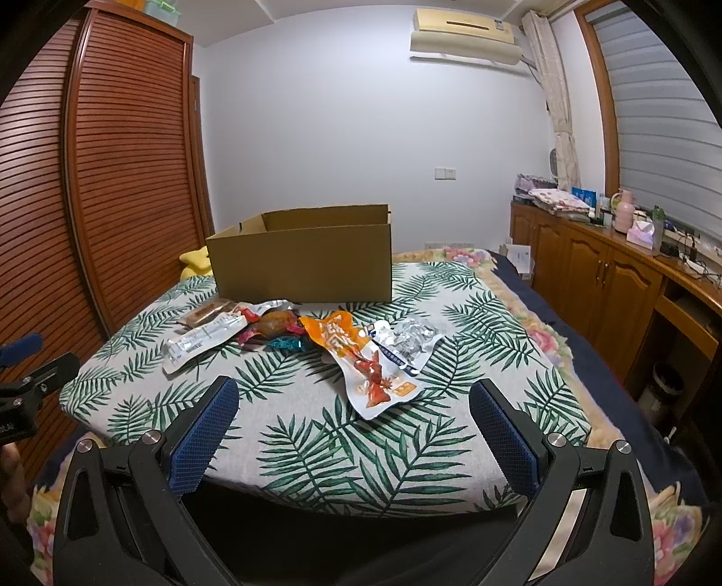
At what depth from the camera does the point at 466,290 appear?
1.513 ft

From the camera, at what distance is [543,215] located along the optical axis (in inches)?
60.08

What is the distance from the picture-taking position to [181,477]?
0.057 metres

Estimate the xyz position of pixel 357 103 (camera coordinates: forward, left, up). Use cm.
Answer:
(173.4, -3.2, 148.2)

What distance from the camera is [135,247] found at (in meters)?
0.791

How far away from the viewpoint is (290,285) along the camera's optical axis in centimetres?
44.5

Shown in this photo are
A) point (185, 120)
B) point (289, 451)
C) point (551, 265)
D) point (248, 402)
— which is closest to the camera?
point (289, 451)

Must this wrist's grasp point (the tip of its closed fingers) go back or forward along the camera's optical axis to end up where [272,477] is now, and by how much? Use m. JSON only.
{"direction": "forward", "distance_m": 0.050}

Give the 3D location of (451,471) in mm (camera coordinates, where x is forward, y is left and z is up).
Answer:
(175, -76, -133)

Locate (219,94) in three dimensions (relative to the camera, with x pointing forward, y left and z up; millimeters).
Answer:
(1674, 1128, 1727)

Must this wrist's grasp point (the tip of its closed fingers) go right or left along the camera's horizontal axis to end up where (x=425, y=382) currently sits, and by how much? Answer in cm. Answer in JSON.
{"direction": "right", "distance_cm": 7.3}

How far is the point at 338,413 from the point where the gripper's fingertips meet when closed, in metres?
0.135

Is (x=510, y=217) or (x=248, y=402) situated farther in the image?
(x=510, y=217)

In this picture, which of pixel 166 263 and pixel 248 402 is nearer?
pixel 248 402

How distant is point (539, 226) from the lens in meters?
1.593

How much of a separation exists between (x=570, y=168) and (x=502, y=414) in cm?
223.0

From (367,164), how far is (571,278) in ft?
5.397

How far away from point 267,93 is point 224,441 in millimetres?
2379

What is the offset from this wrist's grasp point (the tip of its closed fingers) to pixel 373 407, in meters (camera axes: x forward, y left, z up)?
(0.100, -0.017, -0.058)

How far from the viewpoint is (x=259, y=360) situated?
322 millimetres

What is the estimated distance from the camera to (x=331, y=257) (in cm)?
41.1

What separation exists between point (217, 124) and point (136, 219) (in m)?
1.589

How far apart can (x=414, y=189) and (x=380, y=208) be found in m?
1.641

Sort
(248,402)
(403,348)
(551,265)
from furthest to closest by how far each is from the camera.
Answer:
(551,265) → (403,348) → (248,402)

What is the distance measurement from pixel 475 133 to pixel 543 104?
80.3 cm

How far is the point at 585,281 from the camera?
113.3cm

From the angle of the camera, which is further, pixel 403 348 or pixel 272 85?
pixel 272 85
